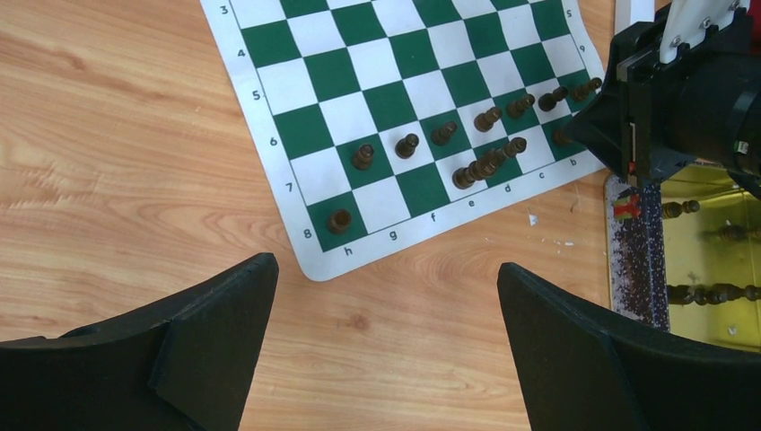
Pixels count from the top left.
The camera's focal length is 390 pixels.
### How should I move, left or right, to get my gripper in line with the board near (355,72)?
Left for the board near (355,72).

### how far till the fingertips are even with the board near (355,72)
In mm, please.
211 mm or so.

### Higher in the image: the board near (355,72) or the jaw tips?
The board near (355,72) is higher in the image.

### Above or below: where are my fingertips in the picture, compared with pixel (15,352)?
The fingertips appear above pixel (15,352) in the picture.

